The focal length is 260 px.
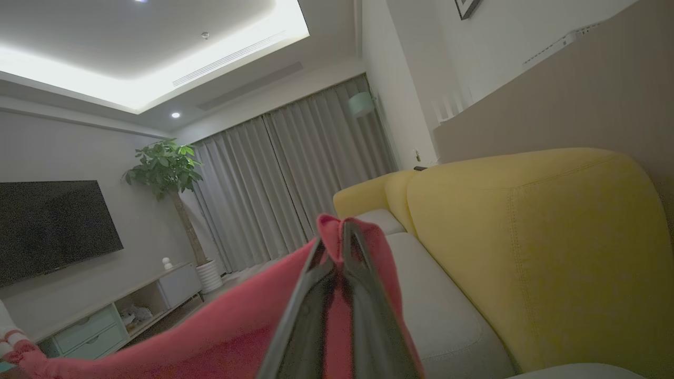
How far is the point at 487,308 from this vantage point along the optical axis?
2.095 feet

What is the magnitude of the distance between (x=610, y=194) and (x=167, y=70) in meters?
3.694

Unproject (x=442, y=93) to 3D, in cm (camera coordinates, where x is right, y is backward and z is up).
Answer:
(67.4, -166.5, 75.5)

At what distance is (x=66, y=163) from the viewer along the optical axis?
2272 millimetres

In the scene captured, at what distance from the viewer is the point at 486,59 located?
128.7 centimetres

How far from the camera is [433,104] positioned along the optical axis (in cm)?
161.9

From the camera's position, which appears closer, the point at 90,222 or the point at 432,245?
the point at 432,245

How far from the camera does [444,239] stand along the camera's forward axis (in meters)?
0.901

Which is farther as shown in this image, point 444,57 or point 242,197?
point 242,197

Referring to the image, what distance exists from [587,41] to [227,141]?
3.965 meters

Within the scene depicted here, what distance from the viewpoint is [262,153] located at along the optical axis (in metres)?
3.766

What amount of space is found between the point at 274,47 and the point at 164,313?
2.975 metres

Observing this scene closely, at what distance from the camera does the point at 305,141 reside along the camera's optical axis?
3.698 m

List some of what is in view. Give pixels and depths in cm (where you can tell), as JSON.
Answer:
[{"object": "garment", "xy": [237, 327]}, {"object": "TV", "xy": [53, 227], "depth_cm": 194.5}, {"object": "plant", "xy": [166, 163], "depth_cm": 297.7}, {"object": "yellow sofa", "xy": [527, 237], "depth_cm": 46.7}]

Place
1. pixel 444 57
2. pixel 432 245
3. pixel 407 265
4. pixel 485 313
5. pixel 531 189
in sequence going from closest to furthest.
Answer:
pixel 531 189
pixel 485 313
pixel 407 265
pixel 432 245
pixel 444 57

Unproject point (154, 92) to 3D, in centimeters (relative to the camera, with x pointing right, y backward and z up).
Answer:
(-216.6, -300.4, 140.1)

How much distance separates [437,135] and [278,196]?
2.655 m

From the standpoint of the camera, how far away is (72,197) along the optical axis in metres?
2.165
